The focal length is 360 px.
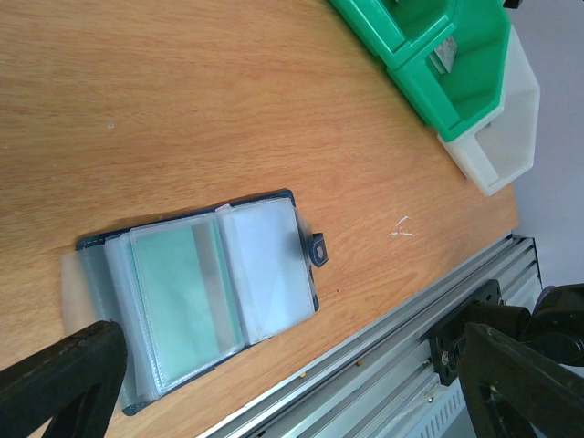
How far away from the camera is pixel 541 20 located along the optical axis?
1.906 feet

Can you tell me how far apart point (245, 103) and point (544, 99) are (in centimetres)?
58.0

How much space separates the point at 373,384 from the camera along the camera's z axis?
1.125 feet

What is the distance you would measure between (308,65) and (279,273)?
0.187 meters

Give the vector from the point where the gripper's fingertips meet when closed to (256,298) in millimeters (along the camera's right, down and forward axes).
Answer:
(-23, 24, 155)

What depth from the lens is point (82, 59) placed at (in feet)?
0.660

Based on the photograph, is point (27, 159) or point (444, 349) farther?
point (444, 349)

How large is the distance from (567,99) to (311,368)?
60.4 centimetres

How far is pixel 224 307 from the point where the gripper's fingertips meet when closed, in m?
0.149

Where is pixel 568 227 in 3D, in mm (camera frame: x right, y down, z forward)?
(493, 20, 624)

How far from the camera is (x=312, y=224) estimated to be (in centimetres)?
30.7

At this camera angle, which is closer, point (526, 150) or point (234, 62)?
point (234, 62)

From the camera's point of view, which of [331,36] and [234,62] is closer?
[234,62]

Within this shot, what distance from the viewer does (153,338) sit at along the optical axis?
20.1 cm

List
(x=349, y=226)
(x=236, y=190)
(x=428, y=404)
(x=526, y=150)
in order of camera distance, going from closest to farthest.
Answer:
(x=236, y=190)
(x=349, y=226)
(x=428, y=404)
(x=526, y=150)

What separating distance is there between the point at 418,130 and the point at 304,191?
0.212 meters

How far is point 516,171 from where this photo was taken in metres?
0.464

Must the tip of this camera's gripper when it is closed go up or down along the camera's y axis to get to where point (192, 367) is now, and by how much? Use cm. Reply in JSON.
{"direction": "down", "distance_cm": 5.8}

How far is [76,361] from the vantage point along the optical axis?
2.91 inches

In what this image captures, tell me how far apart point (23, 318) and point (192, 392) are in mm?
108

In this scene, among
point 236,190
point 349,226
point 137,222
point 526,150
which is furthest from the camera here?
point 526,150

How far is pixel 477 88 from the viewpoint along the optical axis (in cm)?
41.7

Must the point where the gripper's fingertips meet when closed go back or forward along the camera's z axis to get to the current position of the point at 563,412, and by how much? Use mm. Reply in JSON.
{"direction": "back", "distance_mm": 37}

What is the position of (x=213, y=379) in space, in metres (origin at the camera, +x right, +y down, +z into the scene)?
(-0.051, 0.109, 0.237)

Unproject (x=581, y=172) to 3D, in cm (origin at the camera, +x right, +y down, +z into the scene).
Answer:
(48.4, -7.3, 58.6)

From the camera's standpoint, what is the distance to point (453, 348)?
16.10 inches

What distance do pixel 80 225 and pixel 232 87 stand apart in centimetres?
14.3
